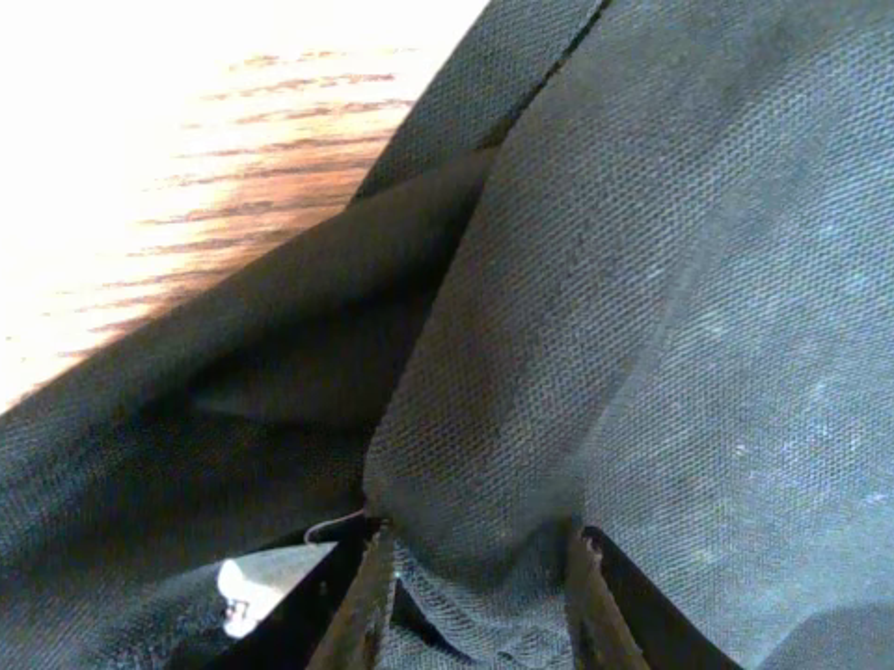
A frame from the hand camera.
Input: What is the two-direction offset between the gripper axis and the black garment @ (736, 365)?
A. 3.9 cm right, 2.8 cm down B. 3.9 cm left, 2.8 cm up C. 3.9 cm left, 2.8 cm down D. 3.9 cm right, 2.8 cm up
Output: D
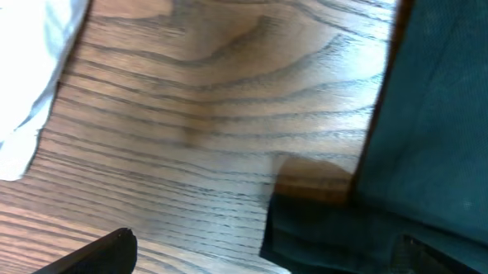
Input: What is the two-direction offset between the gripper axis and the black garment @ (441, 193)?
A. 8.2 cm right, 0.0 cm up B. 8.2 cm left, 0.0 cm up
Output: A
